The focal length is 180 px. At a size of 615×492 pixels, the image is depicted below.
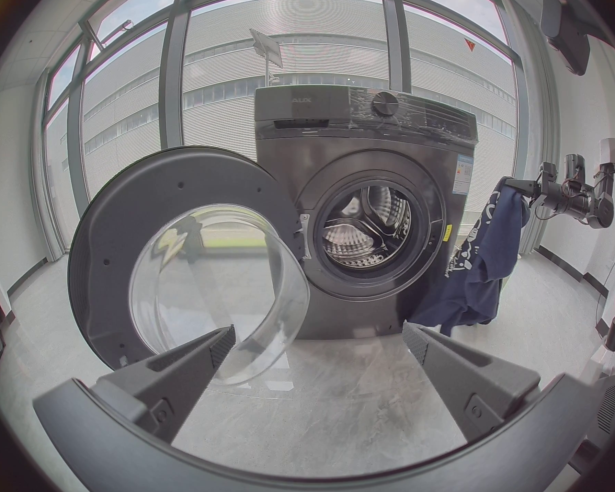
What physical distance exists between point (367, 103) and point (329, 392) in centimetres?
83.4

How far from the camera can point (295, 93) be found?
31.0 cm

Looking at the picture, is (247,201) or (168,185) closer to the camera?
(168,185)

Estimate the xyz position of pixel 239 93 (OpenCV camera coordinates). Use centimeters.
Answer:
(-43.9, -95.6, 86.1)

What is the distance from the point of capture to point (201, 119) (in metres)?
0.93

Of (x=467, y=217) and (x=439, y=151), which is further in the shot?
(x=467, y=217)

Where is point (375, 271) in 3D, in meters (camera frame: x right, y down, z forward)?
(0.228, 0.087, 0.573)

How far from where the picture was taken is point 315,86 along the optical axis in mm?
303

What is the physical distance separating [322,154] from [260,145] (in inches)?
5.75

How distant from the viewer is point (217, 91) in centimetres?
84.3

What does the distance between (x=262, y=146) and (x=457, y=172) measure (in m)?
0.51

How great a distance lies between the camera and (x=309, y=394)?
0.50m

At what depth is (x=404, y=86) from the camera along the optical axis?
0.72 metres

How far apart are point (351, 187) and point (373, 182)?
56mm

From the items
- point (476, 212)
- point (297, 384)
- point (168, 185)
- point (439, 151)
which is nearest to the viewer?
point (168, 185)

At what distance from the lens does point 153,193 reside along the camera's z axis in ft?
0.54

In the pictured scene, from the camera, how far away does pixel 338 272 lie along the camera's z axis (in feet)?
1.74

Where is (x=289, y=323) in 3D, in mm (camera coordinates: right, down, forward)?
(-35, 152, 333)

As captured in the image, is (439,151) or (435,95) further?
(435,95)

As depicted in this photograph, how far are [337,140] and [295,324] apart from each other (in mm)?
397

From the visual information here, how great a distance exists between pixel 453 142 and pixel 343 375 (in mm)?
806

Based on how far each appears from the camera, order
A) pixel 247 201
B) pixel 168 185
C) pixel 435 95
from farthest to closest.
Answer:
pixel 435 95, pixel 247 201, pixel 168 185

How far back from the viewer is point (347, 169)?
39.5 cm
